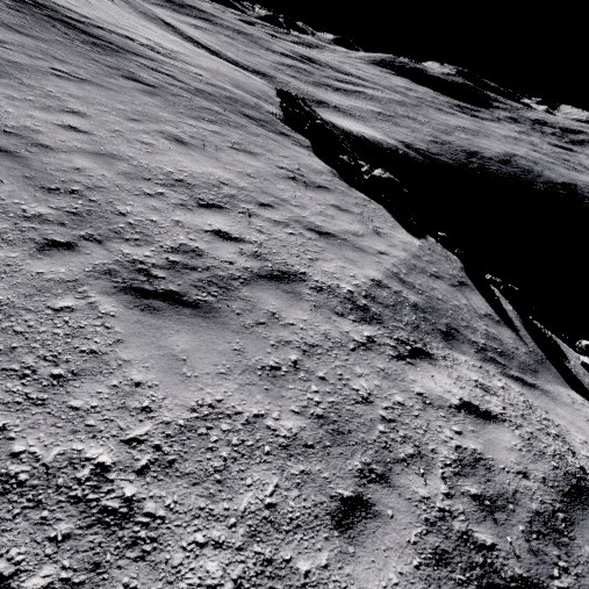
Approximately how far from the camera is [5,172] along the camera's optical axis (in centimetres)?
500

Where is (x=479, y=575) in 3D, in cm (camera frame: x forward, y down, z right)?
(285, 213, 139)

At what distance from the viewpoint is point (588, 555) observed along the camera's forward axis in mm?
3358

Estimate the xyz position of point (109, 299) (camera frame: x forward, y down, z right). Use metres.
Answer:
(3.78, 0.05, -1.94)

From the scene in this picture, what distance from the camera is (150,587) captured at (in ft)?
6.79

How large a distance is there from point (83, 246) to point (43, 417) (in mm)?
2364

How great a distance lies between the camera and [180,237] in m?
5.22

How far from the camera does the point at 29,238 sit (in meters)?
4.10

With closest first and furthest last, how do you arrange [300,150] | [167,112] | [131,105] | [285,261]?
[285,261] < [131,105] < [167,112] < [300,150]

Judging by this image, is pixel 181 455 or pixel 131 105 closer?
pixel 181 455

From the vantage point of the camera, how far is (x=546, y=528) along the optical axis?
3437 mm

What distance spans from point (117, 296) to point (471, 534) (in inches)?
155

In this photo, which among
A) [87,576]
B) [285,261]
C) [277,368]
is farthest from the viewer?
[285,261]

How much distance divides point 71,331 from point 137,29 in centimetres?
2369

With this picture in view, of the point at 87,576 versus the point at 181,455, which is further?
the point at 181,455

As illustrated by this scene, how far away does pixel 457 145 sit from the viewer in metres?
81.2

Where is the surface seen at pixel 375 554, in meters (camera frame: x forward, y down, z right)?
(2.69, 1.89, 0.58)

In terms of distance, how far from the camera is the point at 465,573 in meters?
2.83

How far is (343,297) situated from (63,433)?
3.89 m

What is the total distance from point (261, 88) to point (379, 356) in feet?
69.5

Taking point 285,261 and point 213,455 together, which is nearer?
point 213,455

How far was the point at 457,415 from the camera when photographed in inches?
167

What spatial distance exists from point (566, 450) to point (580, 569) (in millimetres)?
1784
